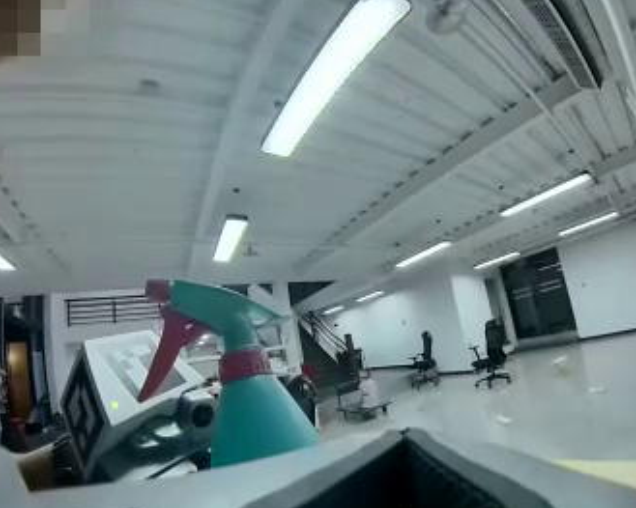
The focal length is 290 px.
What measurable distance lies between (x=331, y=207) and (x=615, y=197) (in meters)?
4.999

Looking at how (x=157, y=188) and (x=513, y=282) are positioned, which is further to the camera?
(x=513, y=282)

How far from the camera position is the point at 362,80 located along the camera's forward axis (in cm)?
182.5

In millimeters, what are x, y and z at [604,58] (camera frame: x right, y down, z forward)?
(1669, -1352, 1111)

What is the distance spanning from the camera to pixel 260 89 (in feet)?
6.057

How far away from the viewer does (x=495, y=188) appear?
132.16 inches

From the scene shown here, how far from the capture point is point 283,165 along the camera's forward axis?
8.726 ft

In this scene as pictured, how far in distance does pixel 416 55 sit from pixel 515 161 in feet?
6.490

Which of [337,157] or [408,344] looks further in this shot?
[408,344]

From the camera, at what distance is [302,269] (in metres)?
4.961

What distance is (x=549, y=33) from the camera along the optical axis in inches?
43.29

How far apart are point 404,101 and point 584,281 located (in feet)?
16.734

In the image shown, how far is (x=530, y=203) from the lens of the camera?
2.867 meters

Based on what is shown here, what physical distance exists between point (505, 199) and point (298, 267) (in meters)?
3.484

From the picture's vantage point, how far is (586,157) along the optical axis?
2.572m

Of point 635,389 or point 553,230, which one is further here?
point 553,230

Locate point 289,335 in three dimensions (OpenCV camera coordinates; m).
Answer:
(-0.510, 1.327, 4.819)

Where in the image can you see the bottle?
(252, 410)
